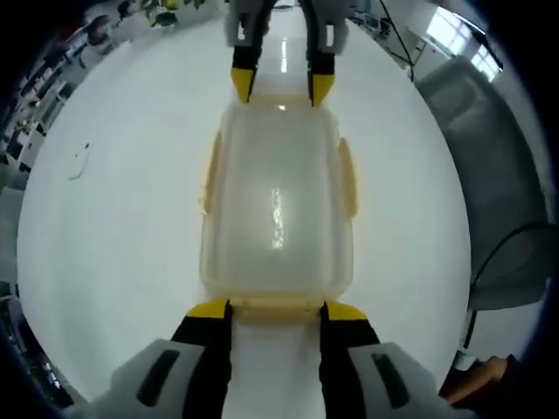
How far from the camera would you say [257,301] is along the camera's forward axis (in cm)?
11.1

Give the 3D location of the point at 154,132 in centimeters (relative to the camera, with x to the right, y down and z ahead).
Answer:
(-14.2, -9.8, 16.2)

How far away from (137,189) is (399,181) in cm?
26.9

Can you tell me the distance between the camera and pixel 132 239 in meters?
0.133

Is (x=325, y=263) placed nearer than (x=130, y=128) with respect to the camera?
Yes

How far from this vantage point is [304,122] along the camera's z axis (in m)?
0.164

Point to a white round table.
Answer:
(113,227)

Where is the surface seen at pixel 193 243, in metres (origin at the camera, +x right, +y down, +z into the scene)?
(-0.067, 0.021, 0.136)

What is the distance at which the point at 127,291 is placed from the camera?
121 millimetres

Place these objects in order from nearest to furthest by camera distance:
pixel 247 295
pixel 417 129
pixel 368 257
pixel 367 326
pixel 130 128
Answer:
pixel 367 326
pixel 247 295
pixel 368 257
pixel 130 128
pixel 417 129

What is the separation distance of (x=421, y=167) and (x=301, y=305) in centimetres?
20.8

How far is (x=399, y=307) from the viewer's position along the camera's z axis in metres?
0.129

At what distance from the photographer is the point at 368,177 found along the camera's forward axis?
6.22 inches

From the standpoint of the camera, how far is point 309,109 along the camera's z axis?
0.173 metres

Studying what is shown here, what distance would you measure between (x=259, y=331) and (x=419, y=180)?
224mm

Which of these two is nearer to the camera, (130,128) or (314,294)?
(314,294)

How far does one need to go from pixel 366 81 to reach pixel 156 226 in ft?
1.100

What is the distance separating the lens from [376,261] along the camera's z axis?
139 millimetres
